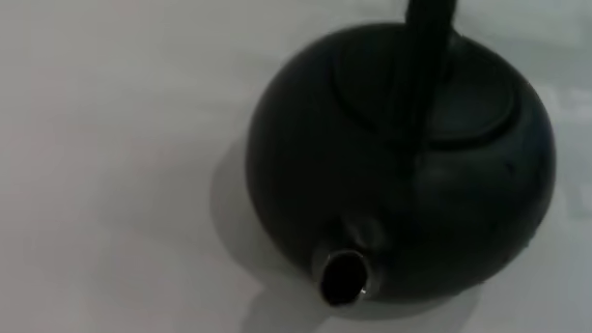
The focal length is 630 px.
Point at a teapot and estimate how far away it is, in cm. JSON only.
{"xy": [401, 156], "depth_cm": 23.7}
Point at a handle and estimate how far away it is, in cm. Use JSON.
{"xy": [411, 104], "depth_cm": 23.1}
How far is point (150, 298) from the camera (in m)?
0.284
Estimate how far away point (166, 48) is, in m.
0.396
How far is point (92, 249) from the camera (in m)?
0.297
